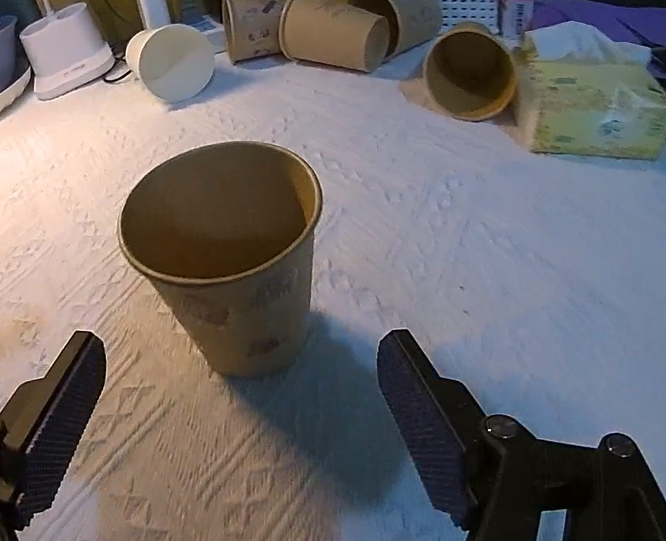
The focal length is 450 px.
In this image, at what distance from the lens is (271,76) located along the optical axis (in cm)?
38.5

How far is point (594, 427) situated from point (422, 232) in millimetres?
142

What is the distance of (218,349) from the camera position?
17.0cm

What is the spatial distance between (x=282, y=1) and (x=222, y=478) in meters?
0.411

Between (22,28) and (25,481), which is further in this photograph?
(22,28)

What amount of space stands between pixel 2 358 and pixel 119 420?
3.38 inches

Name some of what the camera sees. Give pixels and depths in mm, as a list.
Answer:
- yellow tissue pack (597, 111): 254 mm
- white textured tablecloth (466, 249): 240 mm
- white cup (175, 60): 341 mm

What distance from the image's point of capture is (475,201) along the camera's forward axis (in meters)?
0.264

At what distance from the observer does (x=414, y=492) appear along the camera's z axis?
16.0 cm

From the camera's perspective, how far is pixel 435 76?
325 millimetres

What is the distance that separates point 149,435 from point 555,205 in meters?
0.259

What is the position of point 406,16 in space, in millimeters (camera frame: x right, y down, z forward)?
(76, -224, 355)

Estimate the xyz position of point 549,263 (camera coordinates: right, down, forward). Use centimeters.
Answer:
(12.1, -0.1, 22.9)

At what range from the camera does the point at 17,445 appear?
6.2 cm

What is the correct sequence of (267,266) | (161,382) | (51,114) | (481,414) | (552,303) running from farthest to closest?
(51,114) > (552,303) > (161,382) > (267,266) > (481,414)

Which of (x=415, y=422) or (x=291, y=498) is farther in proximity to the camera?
(x=291, y=498)

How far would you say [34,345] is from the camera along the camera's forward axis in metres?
0.201

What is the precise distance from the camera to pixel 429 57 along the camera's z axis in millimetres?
302
